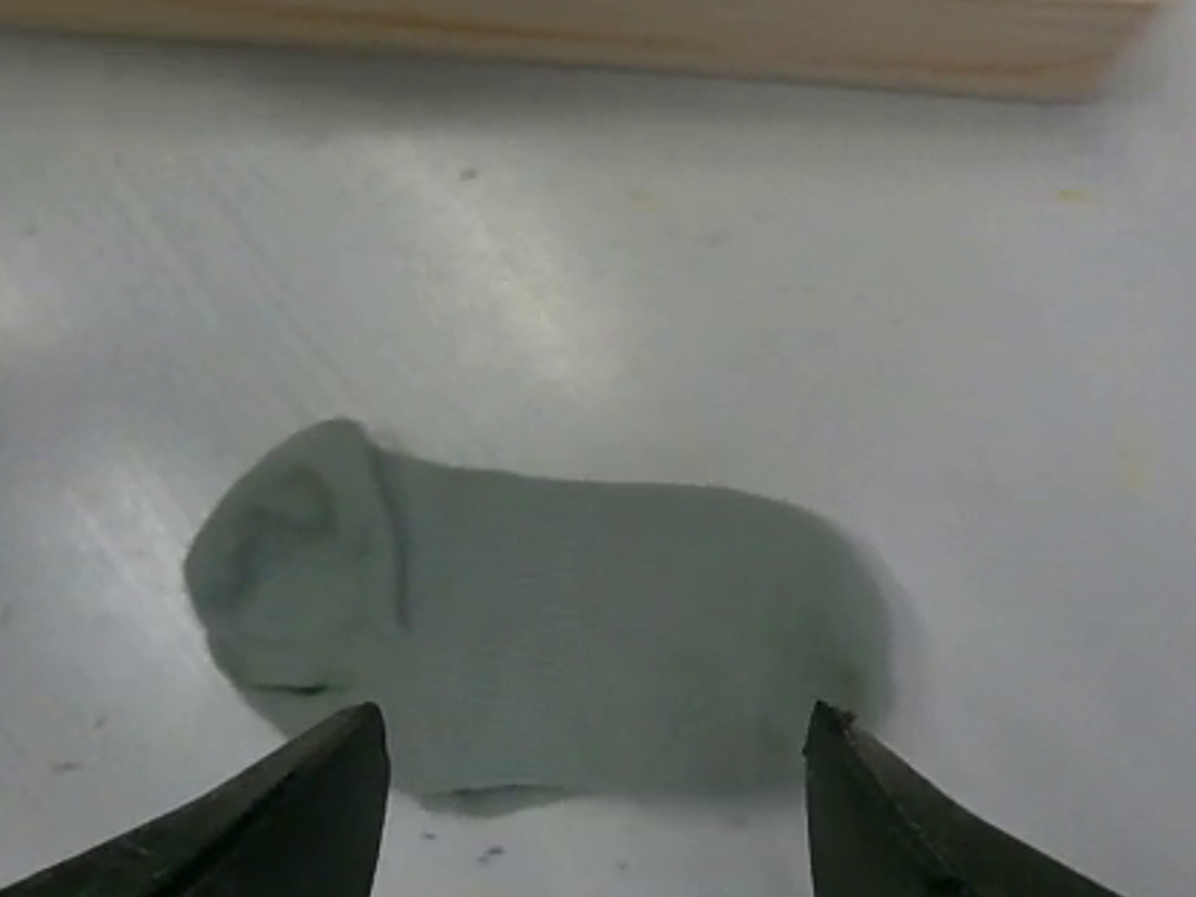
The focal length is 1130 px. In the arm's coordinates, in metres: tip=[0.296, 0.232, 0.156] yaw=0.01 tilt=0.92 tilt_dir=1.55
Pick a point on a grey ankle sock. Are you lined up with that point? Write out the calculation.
Grey ankle sock: at (556, 633)
Spot straight below the gripper: (598, 694)
Gap right in the picture ≈ -0.011 m
Gap up in the picture ≈ 0.015 m
Picture right, in the arm's axes = (cos(yaw), sin(yaw)) = (cos(0.01), sin(0.01)) = (1.000, 0.010)
Picture up, in the arm's axes = (-sin(yaw), cos(yaw)) = (-0.010, 1.000)
Move = gap right × picture right + gap up × picture up = -0.011 × (1.000, 0.010) + 0.015 × (-0.010, 1.000) = (-0.011, 0.015) m
New position = tip + move = (0.296, 0.232) + (-0.011, 0.015) = (0.285, 0.247) m
Length of the move = √((-0.011)² + 0.015²) = 0.019 m
Lined up (within 0.02 m)? 0.019 < 0.02, so yes
